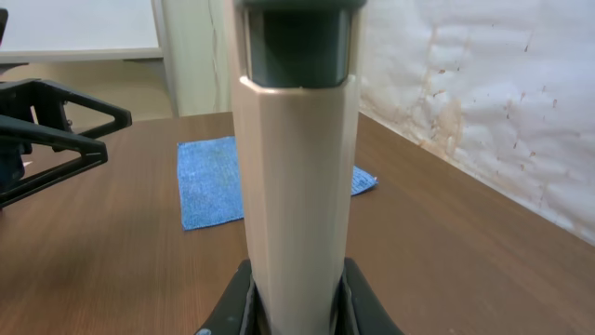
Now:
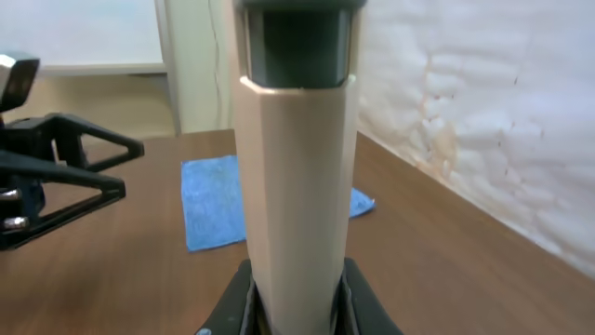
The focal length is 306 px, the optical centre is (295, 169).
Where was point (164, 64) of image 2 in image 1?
[160, 49]
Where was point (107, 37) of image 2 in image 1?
[100, 20]
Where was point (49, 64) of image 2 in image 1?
[44, 50]
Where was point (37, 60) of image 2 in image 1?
[6, 12]
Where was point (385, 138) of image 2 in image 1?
[387, 117]
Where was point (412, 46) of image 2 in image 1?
[415, 19]
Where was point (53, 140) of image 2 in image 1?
[32, 106]
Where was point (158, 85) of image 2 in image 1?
[154, 70]
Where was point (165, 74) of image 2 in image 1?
[162, 60]
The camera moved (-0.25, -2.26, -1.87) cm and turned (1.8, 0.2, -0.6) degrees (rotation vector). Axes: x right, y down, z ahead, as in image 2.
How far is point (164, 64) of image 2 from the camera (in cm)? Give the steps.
In image 1: (160, 49)
Lens distortion: small
With the camera's turn undone = (160, 49) rotated by (-1.8, -0.2, 0.6) degrees = (162, 58)
Shift in y = 58 - 64 = -6 px, too small to triangulate
Estimated depth ≈ 131.3 cm
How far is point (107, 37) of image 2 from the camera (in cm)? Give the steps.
In image 1: (100, 20)
Lens distortion: small
With the camera's turn undone = (100, 20) rotated by (-1.8, -0.2, 0.6) degrees = (103, 29)
Shift in y = 29 - 37 = -8 px, too small to triangulate
Estimated depth ≈ 119.4 cm
